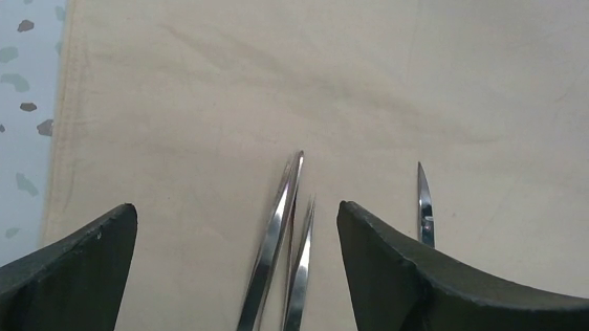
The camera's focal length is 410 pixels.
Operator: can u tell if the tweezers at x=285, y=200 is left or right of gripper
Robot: right
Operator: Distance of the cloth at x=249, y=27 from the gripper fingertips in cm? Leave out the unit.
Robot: 18.6
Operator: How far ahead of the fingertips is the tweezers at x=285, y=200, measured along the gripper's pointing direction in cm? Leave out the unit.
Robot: 7.7
